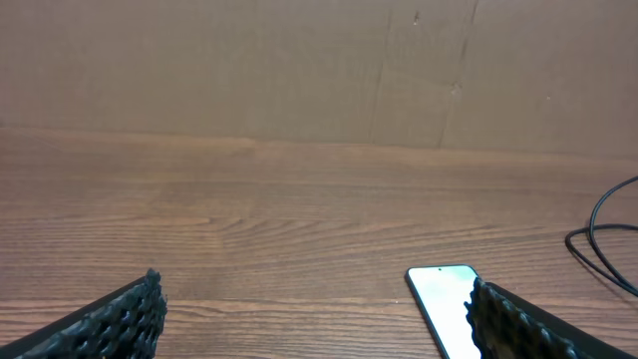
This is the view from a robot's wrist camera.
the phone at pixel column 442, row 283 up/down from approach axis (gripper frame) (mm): down by 163
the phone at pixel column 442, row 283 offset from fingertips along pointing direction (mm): 175
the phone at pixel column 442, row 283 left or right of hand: right
